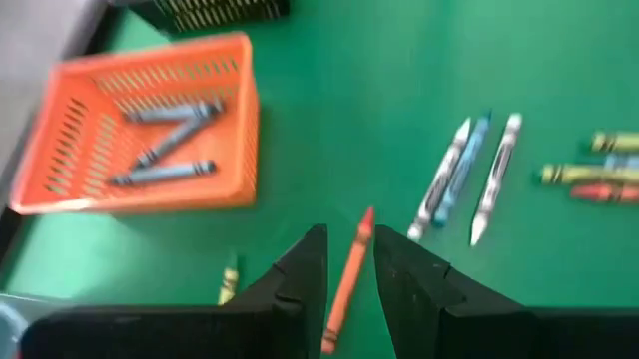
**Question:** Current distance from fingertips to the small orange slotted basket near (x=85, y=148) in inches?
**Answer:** roughly 9.4 inches

